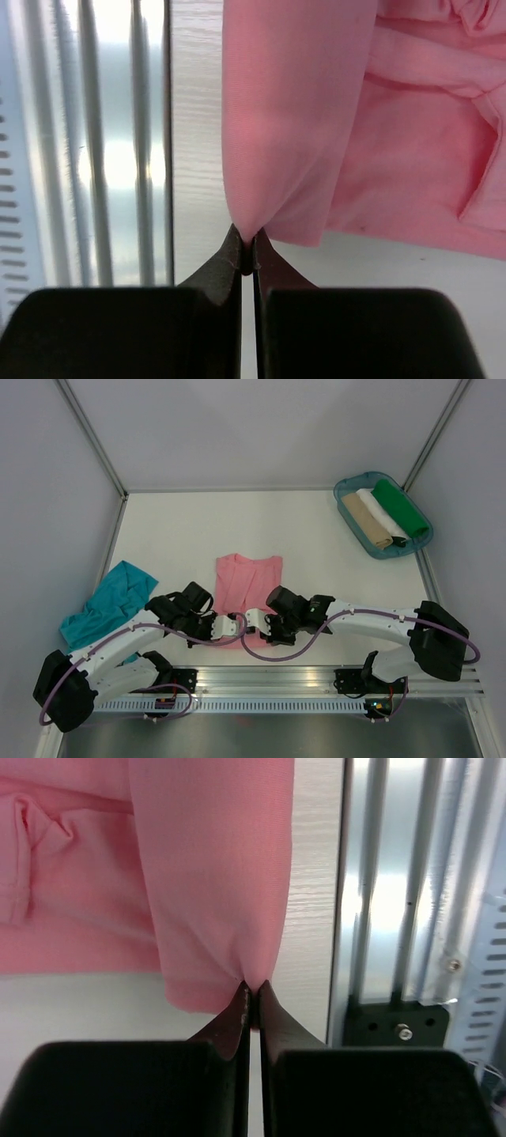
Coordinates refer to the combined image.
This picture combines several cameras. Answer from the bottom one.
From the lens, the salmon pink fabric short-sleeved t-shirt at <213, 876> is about 15 centimeters away.
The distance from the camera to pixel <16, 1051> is 20 centimeters.
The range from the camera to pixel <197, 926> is 16 centimeters.
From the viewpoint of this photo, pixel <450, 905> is 19 centimeters away.
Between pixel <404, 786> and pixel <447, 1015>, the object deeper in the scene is pixel <447, 1015>.
